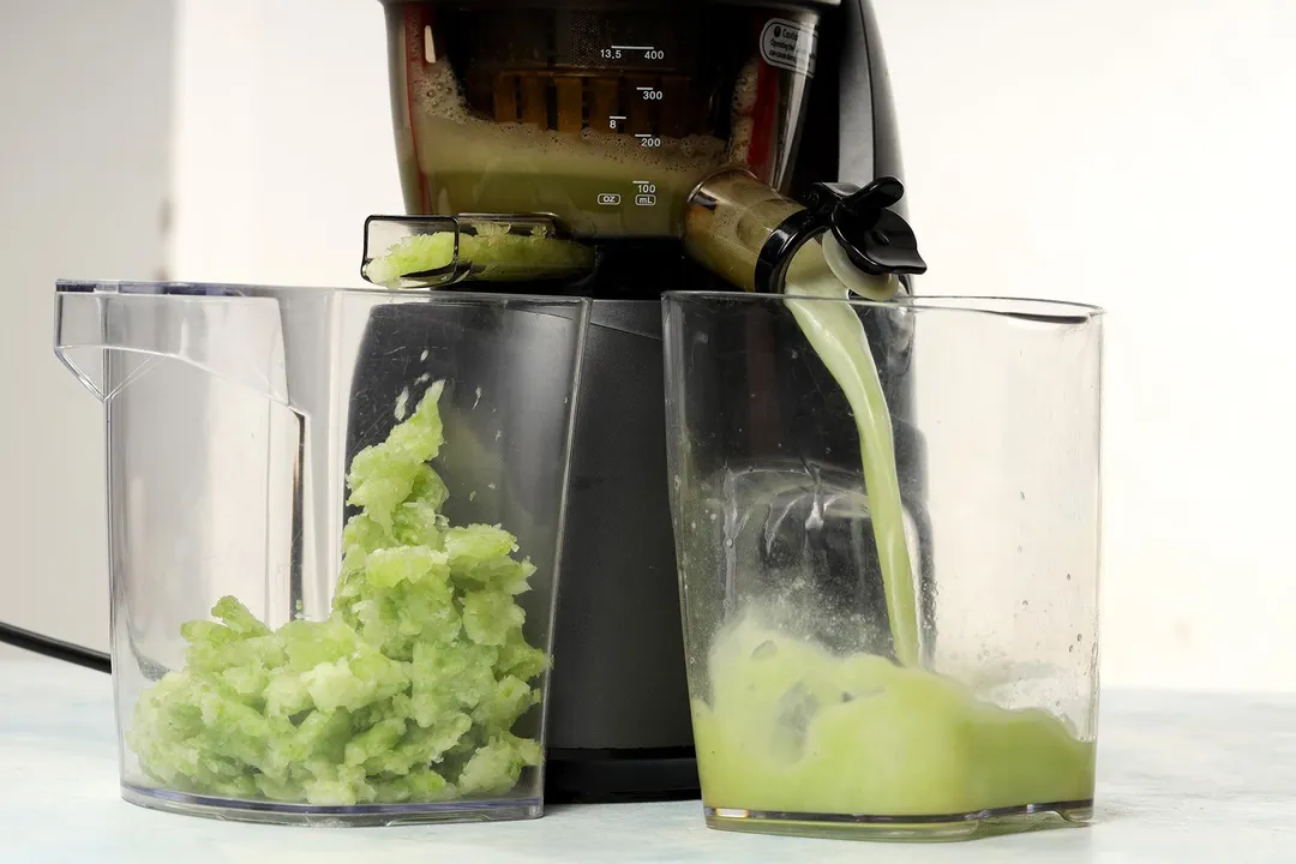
[request] Compute the depth of the black spout cap seen at (851, 231) in camera coordinates. Answer in a sentence.
[reply] The black spout cap seen at (851, 231) appears at a camera distance of 71.5 centimetres.
[request] Please estimate how far the clear plastic pulp container seen at (333, 543) lies from the translucent plastic rim seen at (261, 291). Answer in a sentence.
[reply] The segment joining the clear plastic pulp container seen at (333, 543) and the translucent plastic rim seen at (261, 291) has a length of 7.3 centimetres.
[request] Give me the range from the camera to the translucent plastic rim seen at (261, 291). Answer in a sentence.
[reply] The translucent plastic rim seen at (261, 291) appears at a camera distance of 70.2 centimetres.
[request] What depth would a depth sensor at the camera report for the clear glass juice jug seen at (887, 557)? Answer in a sentence.
[reply] The estimated depth of the clear glass juice jug seen at (887, 557) from the camera is 69.0 centimetres.
[request] How far from the camera would you say the clear plastic pulp container seen at (333, 543) is? Answer in a sentence.
[reply] Looking through the camera, the clear plastic pulp container seen at (333, 543) is about 70.7 centimetres away.
[request] Tell me how far into the scene the spot at (1012, 611) sits, measured from the camera. Answer in a sentence.
[reply] The camera sees the spot at (1012, 611) at a depth of 69.7 centimetres.
[request] Camera-to-spot at (474, 427) range? Answer in a sentence.
[reply] The spot at (474, 427) is at a depth of 71.5 centimetres.
